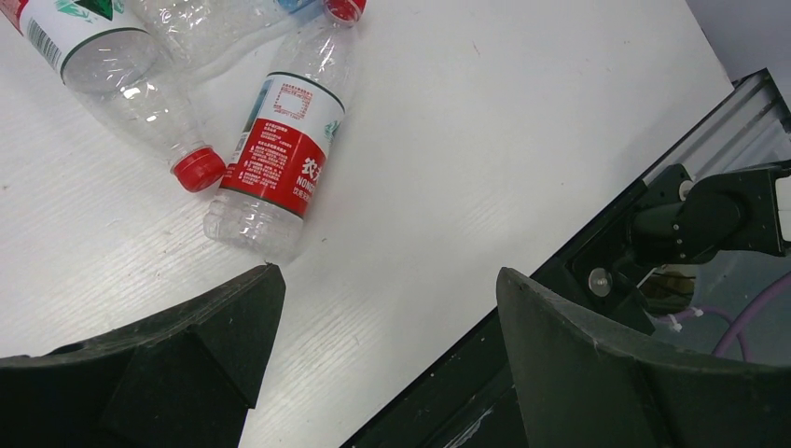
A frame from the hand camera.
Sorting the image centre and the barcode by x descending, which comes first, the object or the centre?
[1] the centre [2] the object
[1] the centre
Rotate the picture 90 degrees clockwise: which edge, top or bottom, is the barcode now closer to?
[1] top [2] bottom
[1] top
